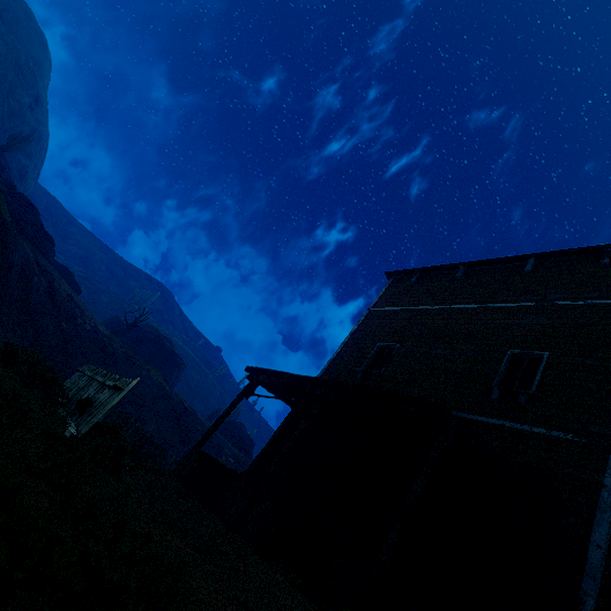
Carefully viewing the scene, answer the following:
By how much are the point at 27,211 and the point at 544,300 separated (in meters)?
33.7

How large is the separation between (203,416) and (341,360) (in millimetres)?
49848

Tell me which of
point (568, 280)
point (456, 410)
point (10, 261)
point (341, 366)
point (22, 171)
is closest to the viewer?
point (456, 410)

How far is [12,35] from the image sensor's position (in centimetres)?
5259

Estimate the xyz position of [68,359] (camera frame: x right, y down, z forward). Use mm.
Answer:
(-14987, 3514, 22311)

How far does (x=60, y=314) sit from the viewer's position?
24387mm

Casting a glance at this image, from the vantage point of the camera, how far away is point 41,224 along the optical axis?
2917 cm

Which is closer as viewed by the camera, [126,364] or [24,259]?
[24,259]

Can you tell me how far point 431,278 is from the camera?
46.5 feet

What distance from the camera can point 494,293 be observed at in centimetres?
1165

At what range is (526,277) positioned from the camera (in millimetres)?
11516

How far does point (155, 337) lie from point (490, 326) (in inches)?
1370

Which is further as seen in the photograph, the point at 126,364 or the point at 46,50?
the point at 46,50

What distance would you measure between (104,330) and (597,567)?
3115 centimetres

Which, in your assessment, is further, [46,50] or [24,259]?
[46,50]

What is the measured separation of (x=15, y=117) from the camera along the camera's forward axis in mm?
50552

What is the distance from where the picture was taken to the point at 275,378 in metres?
10.1

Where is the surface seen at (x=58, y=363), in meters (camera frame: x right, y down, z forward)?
(-15.00, 3.58, 21.35)

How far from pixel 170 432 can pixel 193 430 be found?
9.04ft

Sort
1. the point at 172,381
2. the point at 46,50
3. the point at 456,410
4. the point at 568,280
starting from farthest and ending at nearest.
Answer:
the point at 46,50, the point at 172,381, the point at 568,280, the point at 456,410

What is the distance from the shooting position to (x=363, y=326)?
13.9 meters

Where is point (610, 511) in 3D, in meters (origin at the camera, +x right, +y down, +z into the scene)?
(4.81, 3.29, 5.93)

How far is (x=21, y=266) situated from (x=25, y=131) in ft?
154
